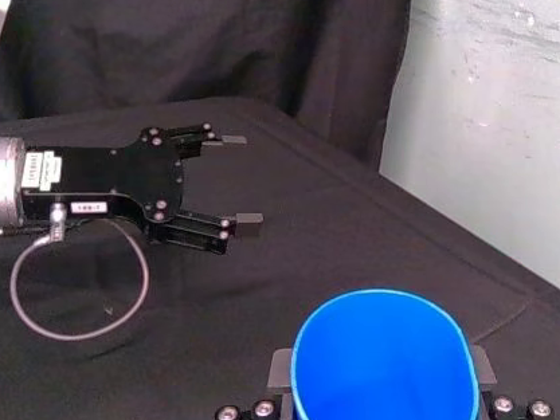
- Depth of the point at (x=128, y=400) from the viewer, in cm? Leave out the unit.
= 35.9
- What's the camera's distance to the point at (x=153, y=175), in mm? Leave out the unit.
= 366
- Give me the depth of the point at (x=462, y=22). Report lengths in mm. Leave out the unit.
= 810
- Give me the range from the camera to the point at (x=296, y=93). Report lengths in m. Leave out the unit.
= 0.900
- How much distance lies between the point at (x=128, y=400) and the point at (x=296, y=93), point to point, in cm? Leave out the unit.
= 64.3
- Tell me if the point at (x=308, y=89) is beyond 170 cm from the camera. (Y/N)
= N.
